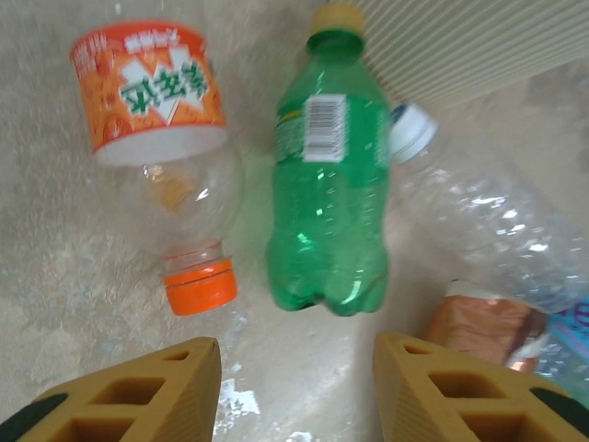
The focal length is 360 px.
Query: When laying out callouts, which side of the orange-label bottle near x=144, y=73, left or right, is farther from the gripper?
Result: Left
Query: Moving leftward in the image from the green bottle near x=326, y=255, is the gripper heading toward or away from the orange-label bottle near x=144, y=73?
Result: Toward
